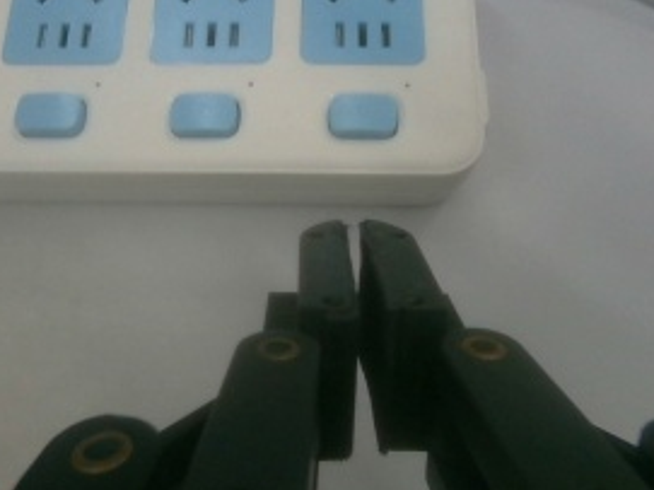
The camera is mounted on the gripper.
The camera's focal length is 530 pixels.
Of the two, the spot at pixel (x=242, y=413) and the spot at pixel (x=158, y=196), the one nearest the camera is the spot at pixel (x=242, y=413).
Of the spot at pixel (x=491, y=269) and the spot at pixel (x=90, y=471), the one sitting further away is the spot at pixel (x=491, y=269).
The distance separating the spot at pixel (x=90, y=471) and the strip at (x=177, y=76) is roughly 11 centimetres.
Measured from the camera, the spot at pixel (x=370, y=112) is 14 centimetres away.
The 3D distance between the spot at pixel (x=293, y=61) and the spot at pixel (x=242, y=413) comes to 11 centimetres.
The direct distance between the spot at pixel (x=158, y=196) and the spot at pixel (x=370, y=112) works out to 7 centimetres.
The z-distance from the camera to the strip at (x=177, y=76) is 14 centimetres.
